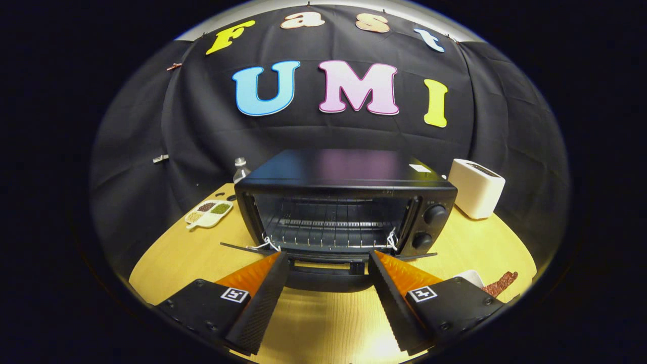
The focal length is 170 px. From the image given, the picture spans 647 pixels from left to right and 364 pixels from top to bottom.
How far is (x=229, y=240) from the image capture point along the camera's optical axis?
0.336m

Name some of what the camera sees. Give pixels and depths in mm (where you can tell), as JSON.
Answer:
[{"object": "pale wooden table", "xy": [167, 263]}, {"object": "white toaster", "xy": [476, 188]}, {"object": "boxy black toaster oven", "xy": [347, 202]}, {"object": "divided tray", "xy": [208, 212], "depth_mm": 428}, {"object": "white dish", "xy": [473, 276]}]

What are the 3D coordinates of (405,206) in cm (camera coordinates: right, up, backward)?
(11.7, -3.1, -23.1)

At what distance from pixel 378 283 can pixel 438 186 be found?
0.167 meters

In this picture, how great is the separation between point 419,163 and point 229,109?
769mm

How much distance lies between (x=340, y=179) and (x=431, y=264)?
0.892 feet

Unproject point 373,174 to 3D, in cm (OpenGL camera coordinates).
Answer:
(6.5, 2.3, -23.0)

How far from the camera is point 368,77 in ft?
1.800

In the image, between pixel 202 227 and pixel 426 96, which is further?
pixel 426 96

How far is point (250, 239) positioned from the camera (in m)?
0.346

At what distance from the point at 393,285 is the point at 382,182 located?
150mm

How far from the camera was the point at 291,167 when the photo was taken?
10.63 inches

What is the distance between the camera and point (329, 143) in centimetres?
68.5

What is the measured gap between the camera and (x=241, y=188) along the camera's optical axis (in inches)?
8.39

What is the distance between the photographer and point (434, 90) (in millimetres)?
555

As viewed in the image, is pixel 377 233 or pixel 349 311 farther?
pixel 377 233

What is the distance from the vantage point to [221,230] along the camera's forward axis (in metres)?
0.369

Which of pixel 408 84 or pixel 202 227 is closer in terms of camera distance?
pixel 202 227
